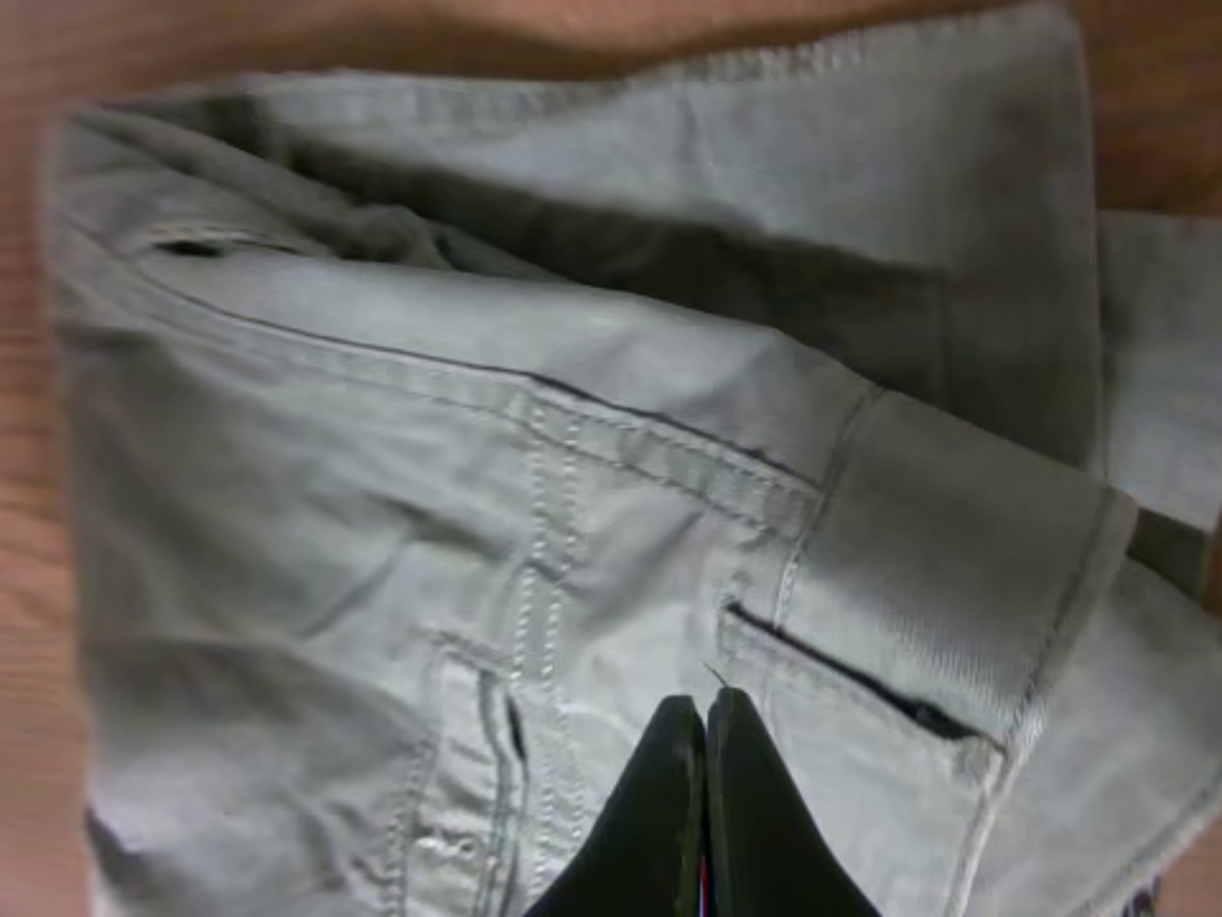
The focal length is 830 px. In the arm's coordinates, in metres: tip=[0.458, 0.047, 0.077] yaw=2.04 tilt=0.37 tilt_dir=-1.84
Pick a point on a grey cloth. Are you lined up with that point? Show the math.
Grey cloth: at (607, 390)
Spot straight below the gripper: (805, 572)
Gap right in the image ≈ -0.044 m
Gap up in the image ≈ 0.033 m
Image right, in the arm's axes = (cos(yaw), sin(yaw)) = (cos(2.04), sin(2.04)) = (-0.452, 0.892)
Image up, in the arm's axes = (-sin(yaw), cos(yaw)) = (-0.892, -0.452)
Move = gap right × image right + gap up × image up = -0.044 × (-0.452, 0.892) + 0.033 × (-0.892, -0.452) = (-0.010, -0.054) m
New position = tip + move = (0.458, 0.047) + (-0.010, -0.054) = (0.448, -0.007) m
Length of the move = √((-0.010)² + (-0.054)²) = 0.055 m
Lined up (within 0.02 m)? 0.055 ≥ 0.02, so no
